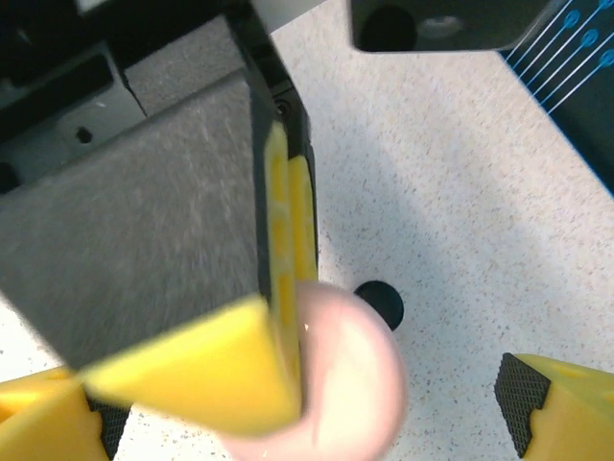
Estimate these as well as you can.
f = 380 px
Q1. Range to the pink case at (350, 385) in metres? Number only.
A1. 0.081

Q2. Tell me how far into the scene the point at (465, 81) sits, measured from the camera. In metres, please. Number only.
A2. 0.526

Q3. Find the distance between the point at (119, 395) and the camera. In metres, please. Number only.
A3. 0.063

Q4. Does the point at (35, 419) or the point at (500, 301) sit farther from the camera?
A4. point at (500, 301)

